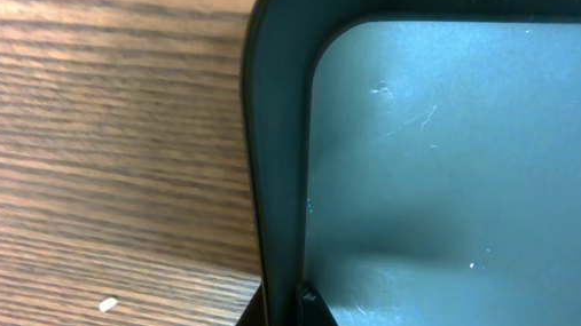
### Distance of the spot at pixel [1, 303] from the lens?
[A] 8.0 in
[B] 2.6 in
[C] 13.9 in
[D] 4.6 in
[D] 4.6 in

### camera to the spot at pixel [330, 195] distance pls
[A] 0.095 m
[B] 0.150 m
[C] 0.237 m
[A] 0.095 m

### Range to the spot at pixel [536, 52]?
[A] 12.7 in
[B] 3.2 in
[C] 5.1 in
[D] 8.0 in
[B] 3.2 in

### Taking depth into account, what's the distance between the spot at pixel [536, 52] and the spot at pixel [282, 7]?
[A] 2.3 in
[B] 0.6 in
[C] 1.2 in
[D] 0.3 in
[A] 2.3 in

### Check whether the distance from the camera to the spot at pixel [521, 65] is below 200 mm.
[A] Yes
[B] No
[A] Yes

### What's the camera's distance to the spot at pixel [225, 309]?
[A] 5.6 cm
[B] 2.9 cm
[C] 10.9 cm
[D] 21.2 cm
[C] 10.9 cm

